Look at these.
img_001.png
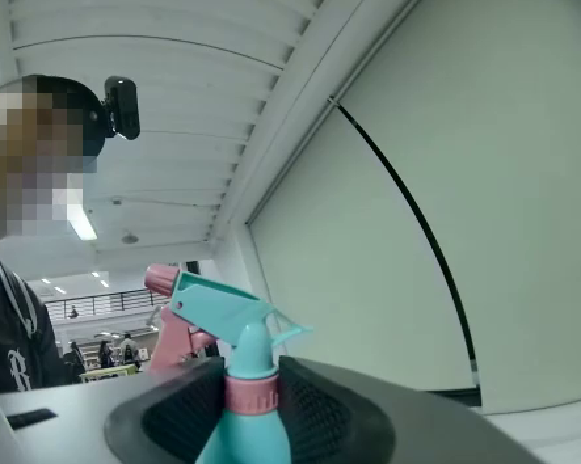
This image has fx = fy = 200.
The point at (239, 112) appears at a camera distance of 1.6m.
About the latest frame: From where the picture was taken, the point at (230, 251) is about 2.7m away.
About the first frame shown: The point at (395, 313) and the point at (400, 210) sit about 0.6m from each other.
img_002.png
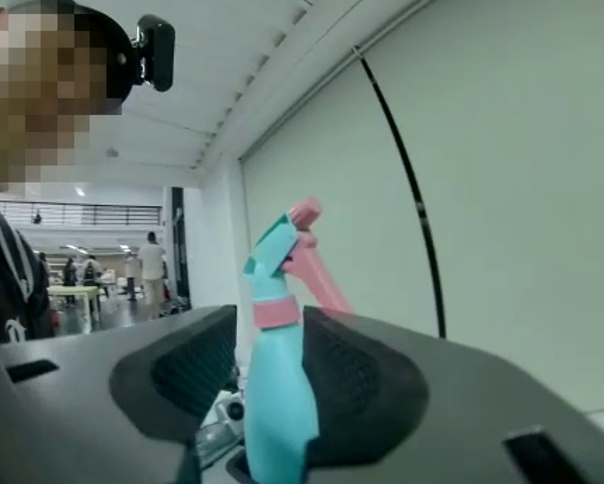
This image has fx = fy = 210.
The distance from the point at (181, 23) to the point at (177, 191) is 5.4m.
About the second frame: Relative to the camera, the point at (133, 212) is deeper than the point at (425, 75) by 4.2m.
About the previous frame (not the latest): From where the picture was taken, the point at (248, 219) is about 2.6m away.
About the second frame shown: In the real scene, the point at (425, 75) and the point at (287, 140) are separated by 1.2m, point to point.
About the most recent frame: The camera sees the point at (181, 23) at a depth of 0.8m.
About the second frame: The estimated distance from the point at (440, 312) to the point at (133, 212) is 7.1m.
